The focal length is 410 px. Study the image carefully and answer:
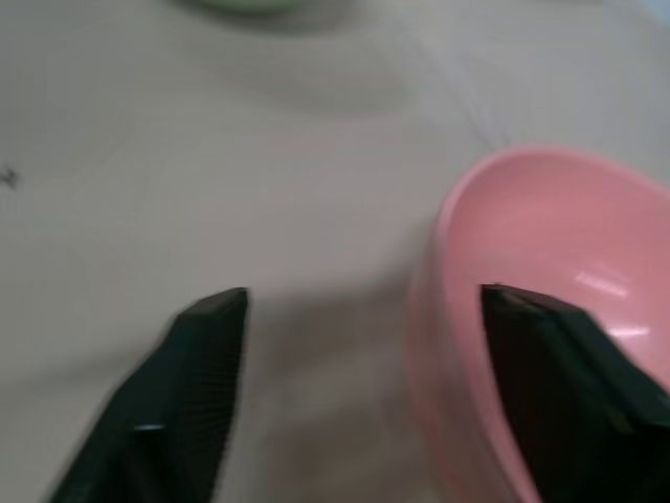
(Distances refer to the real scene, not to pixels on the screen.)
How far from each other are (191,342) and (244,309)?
2.9cm

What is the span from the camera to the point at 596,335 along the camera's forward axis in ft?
0.227

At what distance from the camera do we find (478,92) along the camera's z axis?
0.878 feet

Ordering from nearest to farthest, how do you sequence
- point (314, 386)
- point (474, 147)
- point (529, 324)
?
point (529, 324), point (314, 386), point (474, 147)

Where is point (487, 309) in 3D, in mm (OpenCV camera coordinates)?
(37, 14, 96)

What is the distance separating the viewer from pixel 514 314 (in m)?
0.081

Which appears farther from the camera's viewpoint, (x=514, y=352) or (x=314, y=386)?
(x=314, y=386)

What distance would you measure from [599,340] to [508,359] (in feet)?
0.061

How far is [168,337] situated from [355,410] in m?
0.080

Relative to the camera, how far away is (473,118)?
0.252 metres

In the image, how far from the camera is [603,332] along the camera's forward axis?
70mm

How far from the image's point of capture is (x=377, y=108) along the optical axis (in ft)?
0.740

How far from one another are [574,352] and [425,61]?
0.792ft

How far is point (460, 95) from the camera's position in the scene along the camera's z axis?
258mm

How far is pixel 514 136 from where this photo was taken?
0.255m

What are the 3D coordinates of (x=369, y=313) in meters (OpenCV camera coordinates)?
(0.015, 0.023, 0.155)

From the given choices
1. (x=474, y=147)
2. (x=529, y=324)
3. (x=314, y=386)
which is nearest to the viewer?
(x=529, y=324)

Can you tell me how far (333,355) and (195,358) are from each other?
81 millimetres

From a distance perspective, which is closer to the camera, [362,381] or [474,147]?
[362,381]

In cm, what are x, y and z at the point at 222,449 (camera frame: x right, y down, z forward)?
(-2.1, 3.9, 8.0)

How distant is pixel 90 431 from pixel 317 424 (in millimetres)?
80

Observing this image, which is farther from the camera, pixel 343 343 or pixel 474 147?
pixel 474 147

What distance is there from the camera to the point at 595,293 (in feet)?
0.577
